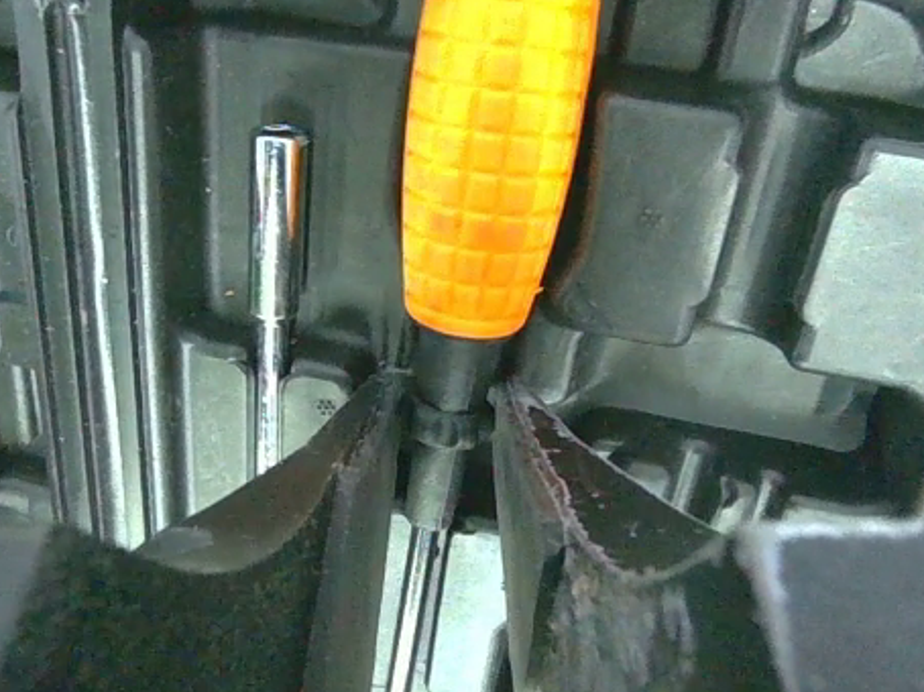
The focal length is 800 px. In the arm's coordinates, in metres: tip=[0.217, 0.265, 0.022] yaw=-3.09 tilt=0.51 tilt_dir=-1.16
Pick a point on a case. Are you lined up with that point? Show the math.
Case: at (823, 235)
Where the gripper would land: (445, 395)
Gap right in the picture ≈ 0.060 m
Gap up in the picture ≈ 0.037 m
Picture right, in the arm's axes = (cos(yaw), sin(yaw)) = (cos(-3.09), sin(-3.09)) = (-0.999, -0.052)
Picture up, in the arm's axes = (-sin(yaw), cos(yaw)) = (0.052, -0.999)
Move = gap right × picture right + gap up × picture up = 0.060 × (-0.999, -0.052) + 0.037 × (0.052, -0.999) = (-0.058, -0.040) m
Goal = tip + move = (0.217, 0.265) + (-0.058, -0.040) = (0.159, 0.225) m
Length of the move = √((-0.058)² + (-0.040)²) = 0.070 m
Lined up (within 0.02 m)? 0.070 ≥ 0.02, so no
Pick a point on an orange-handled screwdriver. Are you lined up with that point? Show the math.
Orange-handled screwdriver: at (511, 3)
Where the gripper would land: (445, 395)
Gap right in the picture ≈ 0.013 m
Gap up in the picture ≈ 0.069 m
Picture right, in the arm's axes = (cos(yaw), sin(yaw)) = (cos(-3.09), sin(-3.09)) = (-0.999, -0.052)
Picture up, in the arm's axes = (-sin(yaw), cos(yaw)) = (0.052, -0.999)
Move = gap right × picture right + gap up × picture up = 0.013 × (-0.999, -0.052) + 0.069 × (0.052, -0.999) = (-0.009, -0.070) m
Goal = tip + move = (0.217, 0.265) + (-0.009, -0.070) = (0.208, 0.195) m
Length of the move = √((-0.009)² + (-0.070)²) = 0.071 m
Lined up (within 0.02 m)? 0.071 ≥ 0.02, so no
